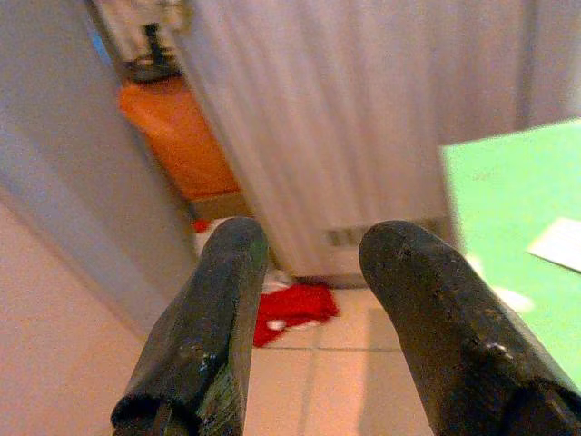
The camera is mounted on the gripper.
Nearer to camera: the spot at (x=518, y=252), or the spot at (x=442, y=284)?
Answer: the spot at (x=442, y=284)
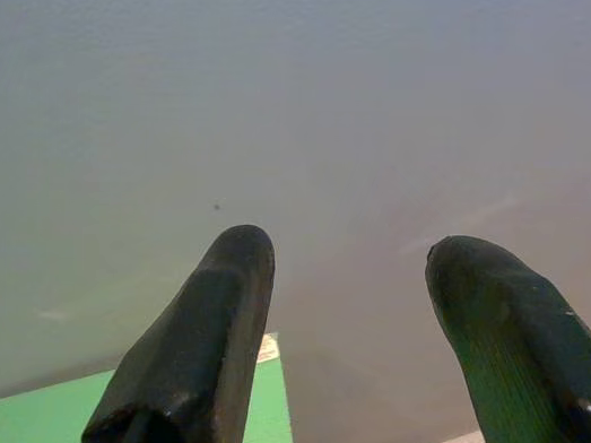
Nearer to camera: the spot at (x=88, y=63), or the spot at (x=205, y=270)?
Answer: the spot at (x=205, y=270)
